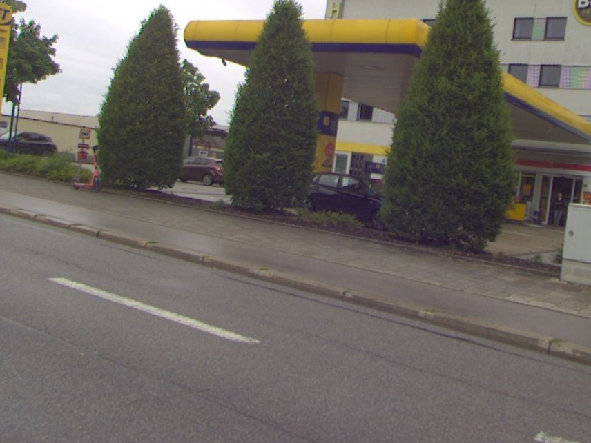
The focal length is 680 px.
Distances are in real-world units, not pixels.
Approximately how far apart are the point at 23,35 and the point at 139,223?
21.6 meters

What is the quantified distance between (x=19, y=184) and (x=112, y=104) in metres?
3.37

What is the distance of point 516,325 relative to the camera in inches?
330

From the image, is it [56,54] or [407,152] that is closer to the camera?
[407,152]

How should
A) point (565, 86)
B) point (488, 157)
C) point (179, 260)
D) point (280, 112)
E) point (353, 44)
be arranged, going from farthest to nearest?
point (565, 86) → point (353, 44) → point (280, 112) → point (488, 157) → point (179, 260)

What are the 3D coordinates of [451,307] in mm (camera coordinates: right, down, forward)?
(2078, 1098, 9012)

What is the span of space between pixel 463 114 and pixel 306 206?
531 cm

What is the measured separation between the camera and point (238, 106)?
17.6m

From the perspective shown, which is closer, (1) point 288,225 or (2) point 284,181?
(1) point 288,225

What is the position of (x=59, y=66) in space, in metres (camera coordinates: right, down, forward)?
(-10.38, -6.61, 30.45)

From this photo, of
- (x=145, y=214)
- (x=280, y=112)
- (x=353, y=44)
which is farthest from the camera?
(x=353, y=44)

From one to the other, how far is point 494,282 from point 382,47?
888 cm

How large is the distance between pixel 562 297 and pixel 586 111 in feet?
99.9

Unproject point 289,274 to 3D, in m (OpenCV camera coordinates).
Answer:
(-0.07, 0.76, 10.22)

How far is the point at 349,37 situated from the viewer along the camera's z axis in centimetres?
1879

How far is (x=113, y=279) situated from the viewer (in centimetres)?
848

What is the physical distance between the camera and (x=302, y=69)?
57.0 ft

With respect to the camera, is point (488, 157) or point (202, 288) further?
point (488, 157)

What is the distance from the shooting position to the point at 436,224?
14.2 meters

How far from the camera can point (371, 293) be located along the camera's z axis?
31.1 ft

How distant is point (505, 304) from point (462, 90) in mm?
5863

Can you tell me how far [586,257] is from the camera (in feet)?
38.8

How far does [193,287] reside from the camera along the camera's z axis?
28.6ft
